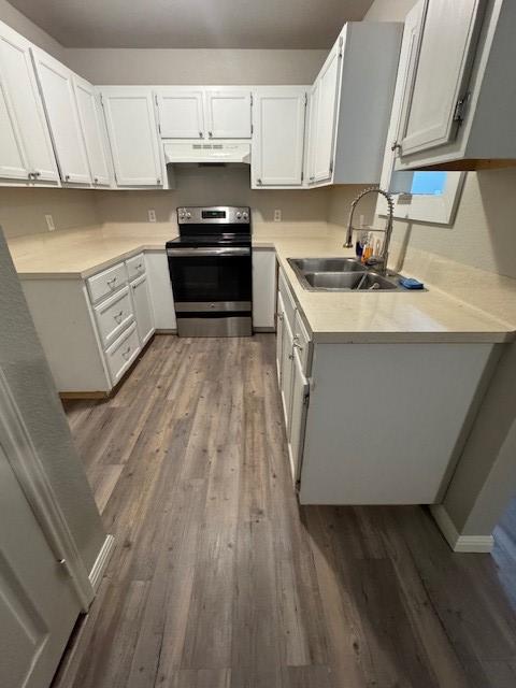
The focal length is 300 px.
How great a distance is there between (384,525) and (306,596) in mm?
458

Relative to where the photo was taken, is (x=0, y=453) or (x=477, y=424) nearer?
(x=0, y=453)

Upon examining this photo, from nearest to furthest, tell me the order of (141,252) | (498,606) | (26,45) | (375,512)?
(498,606), (375,512), (26,45), (141,252)

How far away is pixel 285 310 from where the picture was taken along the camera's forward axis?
1698mm

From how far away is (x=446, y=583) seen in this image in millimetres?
1095

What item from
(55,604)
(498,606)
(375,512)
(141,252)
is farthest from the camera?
(141,252)

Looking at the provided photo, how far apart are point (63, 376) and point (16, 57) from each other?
1.92 metres

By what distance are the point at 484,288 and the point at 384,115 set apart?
131 centimetres

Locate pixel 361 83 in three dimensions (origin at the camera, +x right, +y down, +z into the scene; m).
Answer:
(0.59, -1.48, 1.68)

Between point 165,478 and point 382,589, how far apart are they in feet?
3.41

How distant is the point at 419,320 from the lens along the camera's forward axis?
3.34ft

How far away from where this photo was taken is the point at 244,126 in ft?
8.61

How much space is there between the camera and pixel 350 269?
1917 mm

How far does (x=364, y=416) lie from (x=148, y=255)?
7.95 feet

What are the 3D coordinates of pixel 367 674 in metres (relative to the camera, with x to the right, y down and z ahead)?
(0.32, 0.98, 0.88)

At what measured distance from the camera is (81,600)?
0.98 m

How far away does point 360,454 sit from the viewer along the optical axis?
1162 mm

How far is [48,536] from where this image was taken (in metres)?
0.83

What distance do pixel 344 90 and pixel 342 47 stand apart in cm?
19

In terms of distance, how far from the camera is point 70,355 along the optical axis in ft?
6.41

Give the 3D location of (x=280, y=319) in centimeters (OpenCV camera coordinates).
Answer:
(14, -16, 195)

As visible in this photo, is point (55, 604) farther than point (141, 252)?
No

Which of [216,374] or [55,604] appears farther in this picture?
[216,374]
